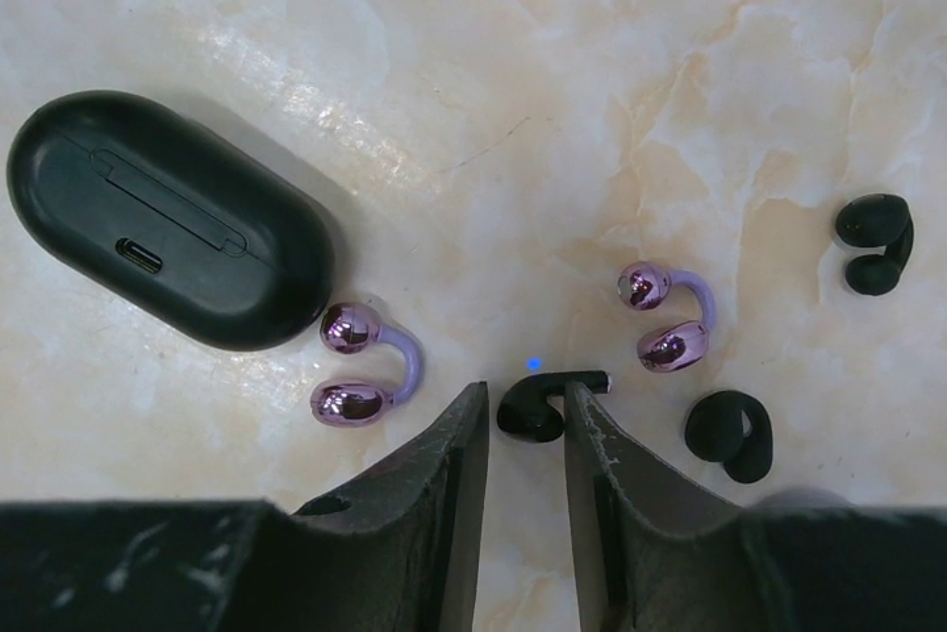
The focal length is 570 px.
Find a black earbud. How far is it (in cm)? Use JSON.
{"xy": [875, 217], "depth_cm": 14.6}
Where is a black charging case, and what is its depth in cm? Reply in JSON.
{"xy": [147, 203], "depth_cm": 11.4}
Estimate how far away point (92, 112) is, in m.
0.112
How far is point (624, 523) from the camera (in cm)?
6.7
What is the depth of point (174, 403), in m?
0.143
